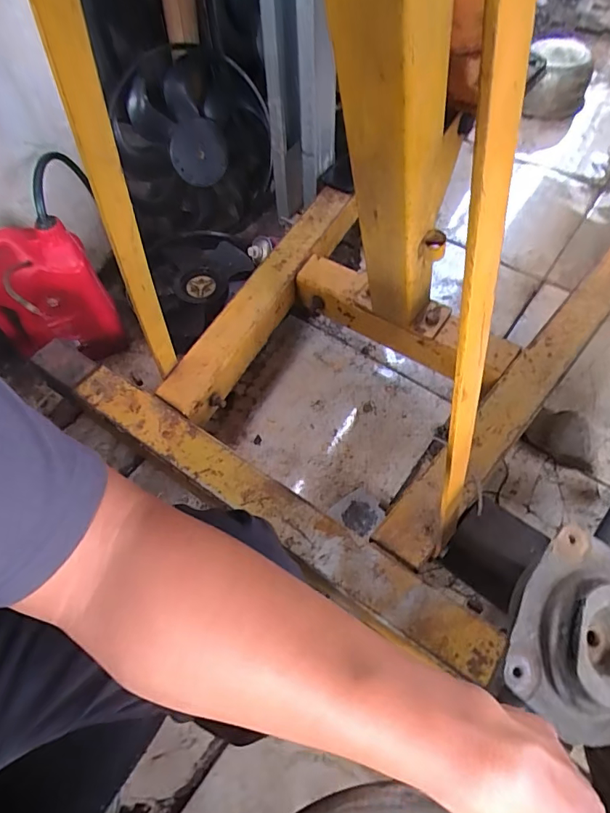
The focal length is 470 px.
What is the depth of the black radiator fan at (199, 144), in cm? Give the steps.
Edge pixels: (189, 45), (189, 232)
Physical span ~ 39.7 cm
Span in the image = 232 - 45 = 187 px
Depth = focal length * physical span / span in the image = 470 * 39.7 / 187 = 99.8 cm
